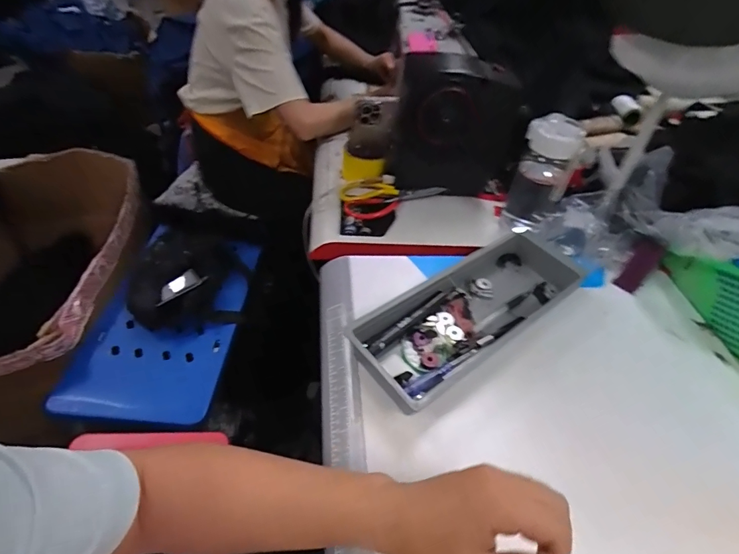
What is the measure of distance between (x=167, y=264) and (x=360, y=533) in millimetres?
759

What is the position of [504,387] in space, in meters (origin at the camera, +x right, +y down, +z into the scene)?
(0.152, 0.124, 0.475)

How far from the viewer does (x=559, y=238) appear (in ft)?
2.18

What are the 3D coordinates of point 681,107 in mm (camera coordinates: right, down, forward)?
(822, -447, 1111)

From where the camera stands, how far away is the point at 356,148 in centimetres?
72.7

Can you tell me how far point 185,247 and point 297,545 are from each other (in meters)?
0.72

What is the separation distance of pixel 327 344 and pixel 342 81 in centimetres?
78.4

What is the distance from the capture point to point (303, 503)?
32.2 centimetres

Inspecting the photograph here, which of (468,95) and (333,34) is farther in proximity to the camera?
(333,34)

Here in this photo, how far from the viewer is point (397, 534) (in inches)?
11.52

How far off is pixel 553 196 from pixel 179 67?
65.49 inches

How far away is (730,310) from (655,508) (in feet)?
0.98

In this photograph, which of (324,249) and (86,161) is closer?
(324,249)

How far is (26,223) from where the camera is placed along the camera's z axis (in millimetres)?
1202

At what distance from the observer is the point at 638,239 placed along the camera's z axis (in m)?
0.63

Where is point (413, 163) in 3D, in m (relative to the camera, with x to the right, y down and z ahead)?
(0.074, -0.191, 0.707)

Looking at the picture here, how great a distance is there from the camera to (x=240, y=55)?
866 mm

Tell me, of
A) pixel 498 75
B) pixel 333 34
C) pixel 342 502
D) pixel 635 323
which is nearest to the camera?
pixel 342 502

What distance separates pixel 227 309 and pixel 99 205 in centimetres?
67.9

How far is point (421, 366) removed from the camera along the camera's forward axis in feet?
1.61

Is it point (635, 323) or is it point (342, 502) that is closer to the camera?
point (342, 502)

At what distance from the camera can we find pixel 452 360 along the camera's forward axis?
49.6cm

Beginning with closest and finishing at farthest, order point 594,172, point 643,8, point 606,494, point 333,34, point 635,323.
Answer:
point 606,494 → point 643,8 → point 635,323 → point 594,172 → point 333,34
